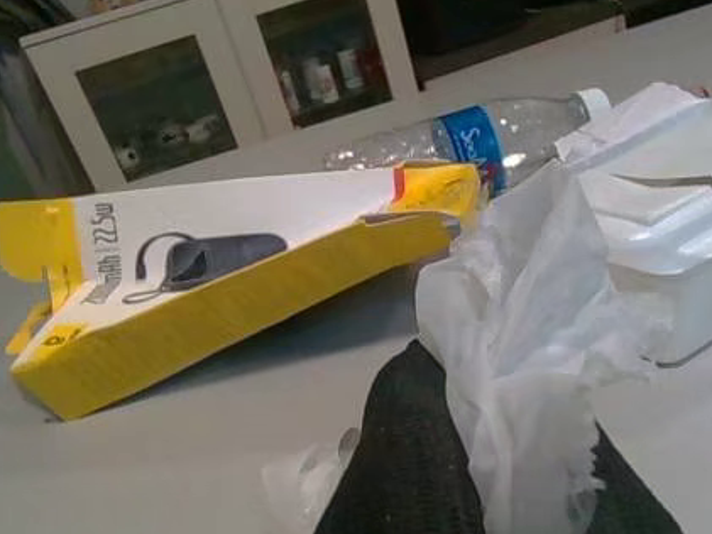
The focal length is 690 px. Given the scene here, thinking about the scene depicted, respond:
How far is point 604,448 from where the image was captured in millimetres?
66

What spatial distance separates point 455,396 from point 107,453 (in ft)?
0.675

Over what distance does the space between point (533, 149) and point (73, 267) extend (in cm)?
22.7

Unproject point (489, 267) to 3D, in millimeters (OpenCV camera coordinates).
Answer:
(16, 0, 81)

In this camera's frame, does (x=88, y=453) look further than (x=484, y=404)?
Yes

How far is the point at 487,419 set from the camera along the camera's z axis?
6.6 centimetres

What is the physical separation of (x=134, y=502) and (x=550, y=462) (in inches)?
7.24

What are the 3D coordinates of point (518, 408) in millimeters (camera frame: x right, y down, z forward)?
(16, 14, 65)

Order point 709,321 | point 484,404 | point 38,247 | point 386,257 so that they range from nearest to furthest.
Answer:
point 484,404
point 709,321
point 386,257
point 38,247

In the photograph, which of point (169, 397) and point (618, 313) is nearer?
point (618, 313)

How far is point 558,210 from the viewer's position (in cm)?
8.2

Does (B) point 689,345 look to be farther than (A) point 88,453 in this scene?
No

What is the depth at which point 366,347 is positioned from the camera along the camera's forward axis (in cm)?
25.6

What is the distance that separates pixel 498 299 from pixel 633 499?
0.085ft

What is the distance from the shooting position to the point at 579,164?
11.24 inches

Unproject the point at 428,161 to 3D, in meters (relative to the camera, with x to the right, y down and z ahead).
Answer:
(0.035, -0.049, 0.327)

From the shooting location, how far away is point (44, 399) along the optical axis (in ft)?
0.881

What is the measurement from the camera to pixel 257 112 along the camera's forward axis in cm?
143.6

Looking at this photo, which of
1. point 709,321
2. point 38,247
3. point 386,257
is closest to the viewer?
point 709,321

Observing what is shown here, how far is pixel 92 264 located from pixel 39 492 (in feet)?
0.382

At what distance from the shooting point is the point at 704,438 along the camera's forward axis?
164 millimetres

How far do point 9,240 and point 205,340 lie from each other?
116 millimetres

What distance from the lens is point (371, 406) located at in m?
0.076
